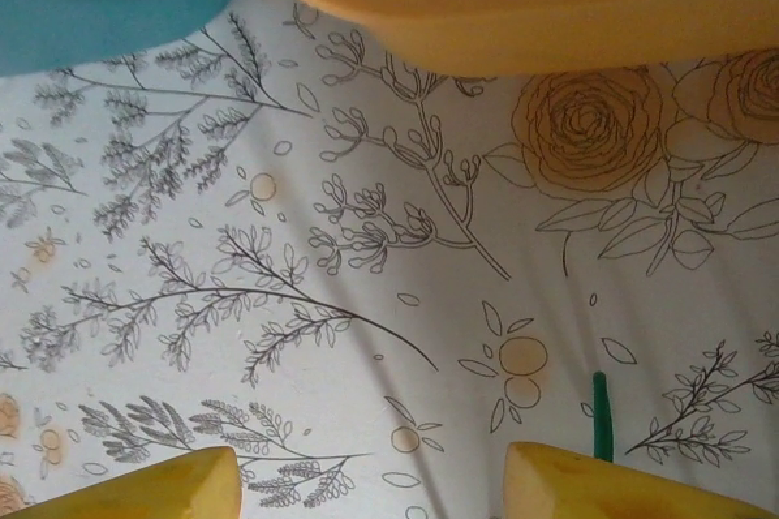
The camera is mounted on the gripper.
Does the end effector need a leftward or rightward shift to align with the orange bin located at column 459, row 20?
right
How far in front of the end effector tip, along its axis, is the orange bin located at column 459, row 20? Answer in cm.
2.0 centimetres
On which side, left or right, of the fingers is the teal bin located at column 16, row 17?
left
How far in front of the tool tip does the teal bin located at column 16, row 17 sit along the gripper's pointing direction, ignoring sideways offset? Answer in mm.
72 millimetres
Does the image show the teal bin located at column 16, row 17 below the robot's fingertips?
no
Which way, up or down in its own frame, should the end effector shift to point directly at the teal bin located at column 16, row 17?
up
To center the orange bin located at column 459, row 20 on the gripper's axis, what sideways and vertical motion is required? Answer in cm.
right 1.4 centimetres, up 7.5 centimetres
